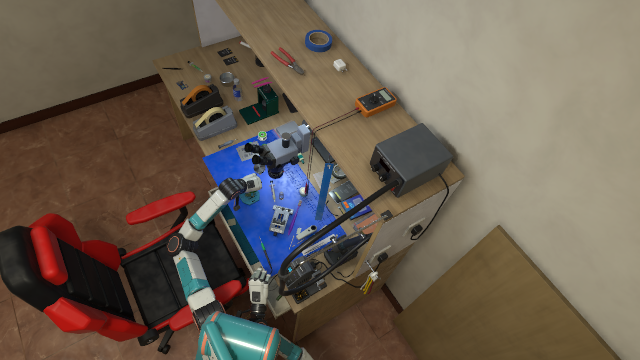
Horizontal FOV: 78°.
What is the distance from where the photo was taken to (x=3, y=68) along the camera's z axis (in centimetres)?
247.3

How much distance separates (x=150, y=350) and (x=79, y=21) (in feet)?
6.76

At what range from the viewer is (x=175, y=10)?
109.98 inches

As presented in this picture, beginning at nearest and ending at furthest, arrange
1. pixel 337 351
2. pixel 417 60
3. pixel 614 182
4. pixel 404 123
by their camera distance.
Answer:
pixel 614 182
pixel 417 60
pixel 404 123
pixel 337 351

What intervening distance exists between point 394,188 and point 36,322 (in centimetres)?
215.1

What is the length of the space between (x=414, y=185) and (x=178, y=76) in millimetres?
1580

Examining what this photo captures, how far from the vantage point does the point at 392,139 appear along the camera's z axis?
1.26 m

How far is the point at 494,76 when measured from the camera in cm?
109.4

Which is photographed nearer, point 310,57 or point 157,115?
point 310,57

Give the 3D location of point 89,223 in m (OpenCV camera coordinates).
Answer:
(-1.462, 0.276, 2.494)

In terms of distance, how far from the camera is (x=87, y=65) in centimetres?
275.3

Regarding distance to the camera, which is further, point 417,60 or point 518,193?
point 417,60

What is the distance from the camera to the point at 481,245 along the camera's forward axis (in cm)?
140.9

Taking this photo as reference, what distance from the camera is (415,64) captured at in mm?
1350

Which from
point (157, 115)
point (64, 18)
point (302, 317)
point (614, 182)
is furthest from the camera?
point (157, 115)

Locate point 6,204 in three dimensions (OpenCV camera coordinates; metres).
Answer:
(-2.001, 0.156, 2.510)

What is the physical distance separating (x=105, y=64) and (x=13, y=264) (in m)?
2.07

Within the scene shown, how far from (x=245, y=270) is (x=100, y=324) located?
110.8 centimetres

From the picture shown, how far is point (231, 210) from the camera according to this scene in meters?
1.80

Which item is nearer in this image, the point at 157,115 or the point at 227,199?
the point at 227,199

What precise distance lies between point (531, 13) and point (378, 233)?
0.75m

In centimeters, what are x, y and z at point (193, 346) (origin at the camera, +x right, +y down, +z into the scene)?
(-69.9, 91.9, 217.2)

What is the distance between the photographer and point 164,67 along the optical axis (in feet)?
7.37
